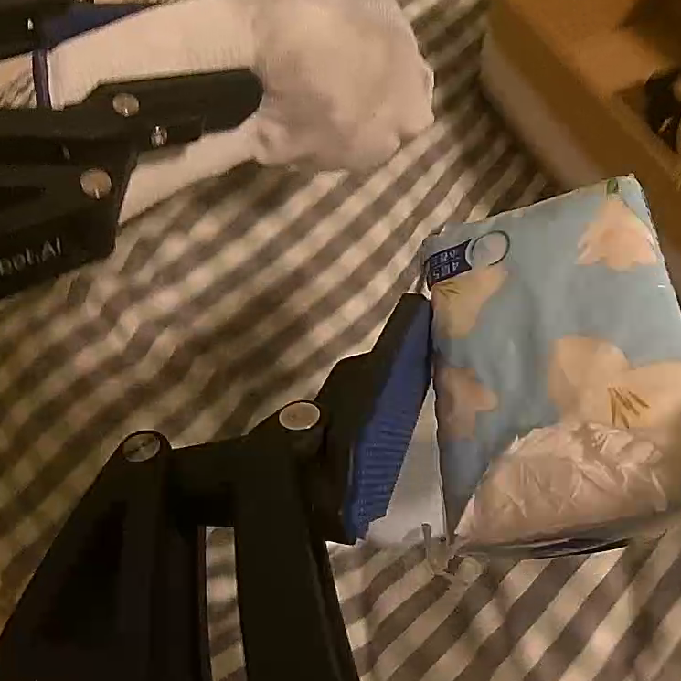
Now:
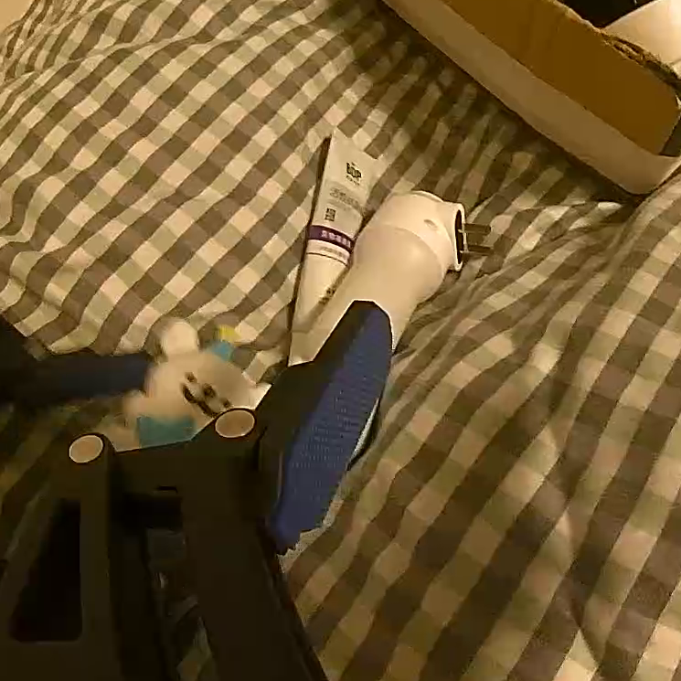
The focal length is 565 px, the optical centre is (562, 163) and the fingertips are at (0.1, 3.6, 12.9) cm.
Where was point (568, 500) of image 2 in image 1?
[630, 581]
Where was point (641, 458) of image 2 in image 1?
out of view
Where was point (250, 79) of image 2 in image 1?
[368, 174]
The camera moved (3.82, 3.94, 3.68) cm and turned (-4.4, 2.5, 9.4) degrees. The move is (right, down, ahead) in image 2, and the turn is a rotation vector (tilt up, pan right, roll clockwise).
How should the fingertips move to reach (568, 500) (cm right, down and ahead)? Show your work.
Match in image 1: (630, 581)
Lens distortion: too large to triangulate
Depth ≈ 13.1 cm
Right of the camera ≈ 0.1 cm
Down from the camera ≈ 9.0 cm
From the fingertips = (right, down, depth) - fingertips = (0.1, 9.0, 13.1) - (0.1, 3.6, 12.9) = (0.0, 5.4, 0.2) cm
Between the fingers? no
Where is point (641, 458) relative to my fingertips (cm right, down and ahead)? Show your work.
Match in image 1: out of view, so can't triangulate
Depth ≈ 13.3 cm
Right of the camera ≈ 2.1 cm
Down from the camera ≈ 7.8 cm
From the fingertips = (right, down, depth) - fingertips = (2.1, 7.8, 13.3) - (0.1, 3.6, 12.9) = (2.0, 4.2, 0.4) cm
Between the fingers? no
